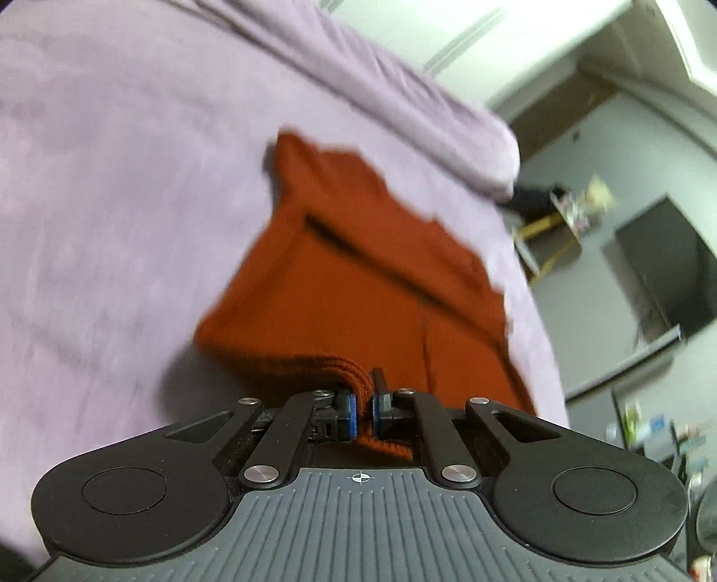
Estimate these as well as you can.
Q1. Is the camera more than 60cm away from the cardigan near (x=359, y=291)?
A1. no

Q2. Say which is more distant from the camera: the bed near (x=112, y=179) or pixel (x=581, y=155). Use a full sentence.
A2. In this photo, of the bed near (x=112, y=179) and pixel (x=581, y=155), the more distant one is pixel (x=581, y=155).

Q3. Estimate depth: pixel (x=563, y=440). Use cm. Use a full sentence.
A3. Pixel (x=563, y=440) is at a depth of 6.6cm.

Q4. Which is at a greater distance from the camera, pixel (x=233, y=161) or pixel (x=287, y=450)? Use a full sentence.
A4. Depth comparison of pixel (x=233, y=161) and pixel (x=287, y=450): the farther is pixel (x=233, y=161).

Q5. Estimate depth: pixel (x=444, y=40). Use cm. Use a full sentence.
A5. Pixel (x=444, y=40) sits 161.1cm from the camera.

